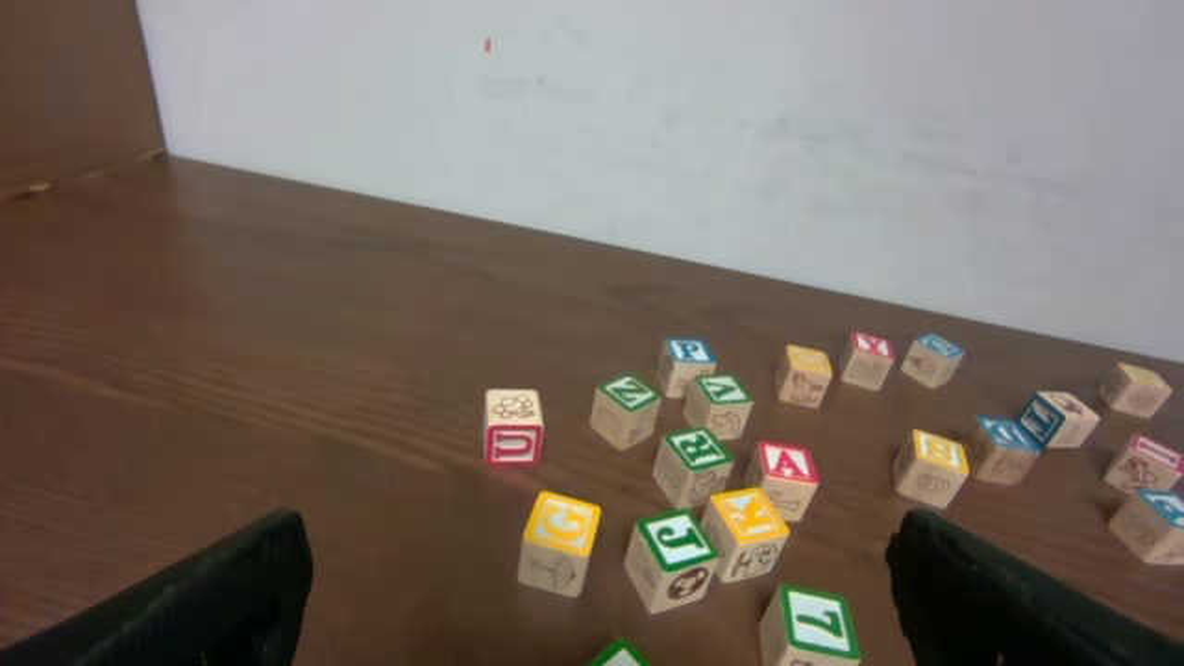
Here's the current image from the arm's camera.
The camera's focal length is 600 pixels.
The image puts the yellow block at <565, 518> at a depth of 0.271 m.
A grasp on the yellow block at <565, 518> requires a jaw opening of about 0.030 m.
